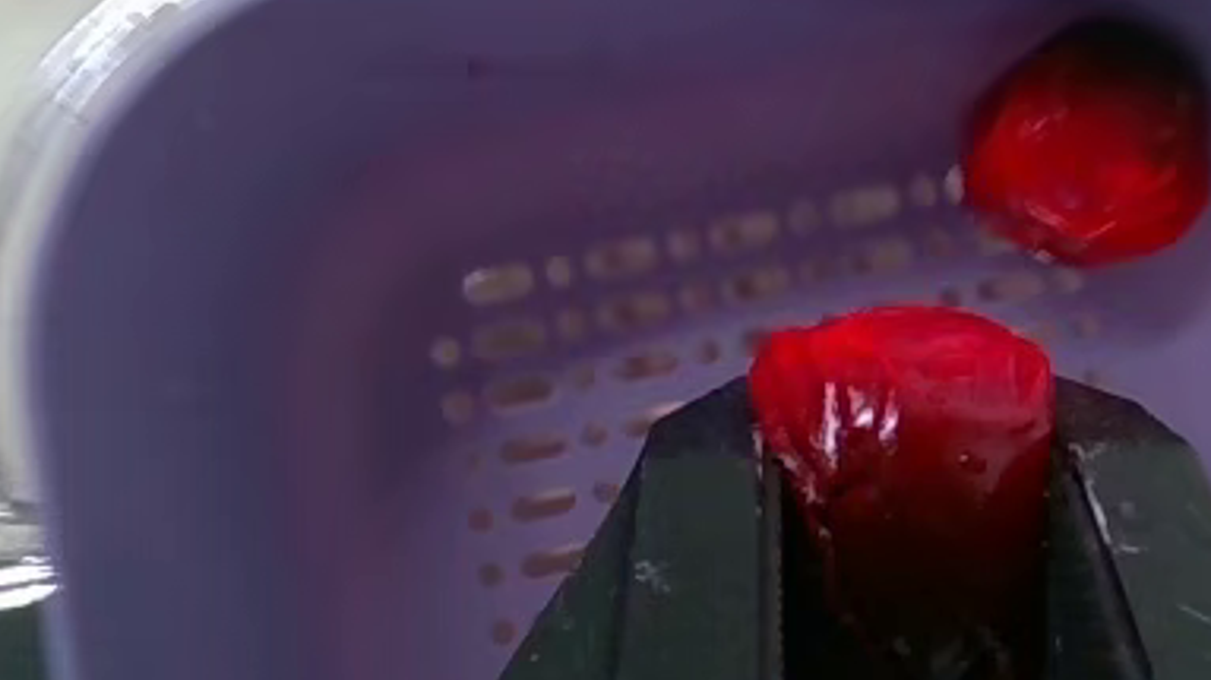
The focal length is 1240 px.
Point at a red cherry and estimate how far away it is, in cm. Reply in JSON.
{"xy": [1092, 147], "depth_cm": 15.0}
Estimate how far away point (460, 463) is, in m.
0.17
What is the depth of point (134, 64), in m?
0.11
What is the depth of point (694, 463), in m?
0.07
